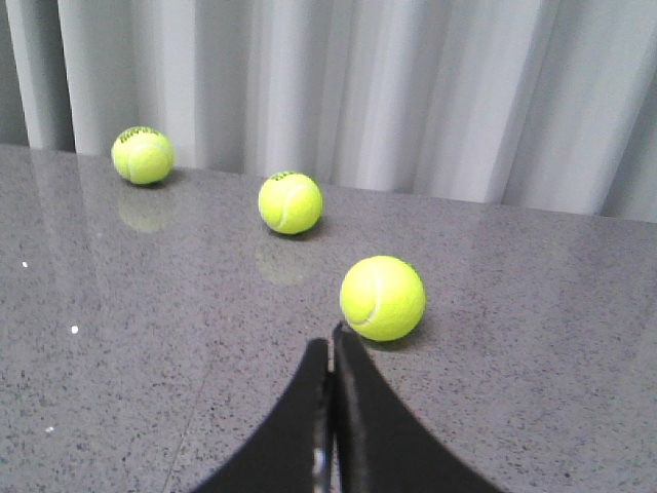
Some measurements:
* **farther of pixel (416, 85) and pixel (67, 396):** pixel (416, 85)
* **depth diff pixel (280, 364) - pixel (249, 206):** -0.227 metres
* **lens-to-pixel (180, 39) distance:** 0.610 metres
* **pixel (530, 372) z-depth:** 0.393 metres
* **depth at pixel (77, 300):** 0.413 metres
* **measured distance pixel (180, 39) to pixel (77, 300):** 0.349 metres
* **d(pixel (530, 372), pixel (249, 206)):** 0.351 metres
